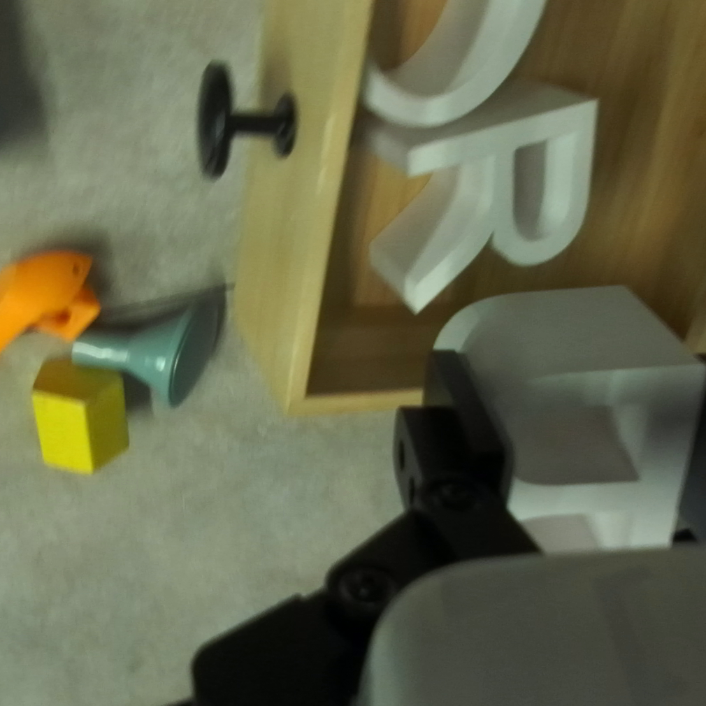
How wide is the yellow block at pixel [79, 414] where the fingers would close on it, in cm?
4.0 cm
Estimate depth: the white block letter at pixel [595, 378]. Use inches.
5.7 in
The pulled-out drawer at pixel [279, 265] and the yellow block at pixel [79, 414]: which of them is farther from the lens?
the yellow block
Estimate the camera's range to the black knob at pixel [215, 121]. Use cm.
20.0 cm
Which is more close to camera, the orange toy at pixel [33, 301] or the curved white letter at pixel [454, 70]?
the curved white letter
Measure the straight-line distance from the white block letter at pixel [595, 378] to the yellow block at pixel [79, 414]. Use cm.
23.8 cm
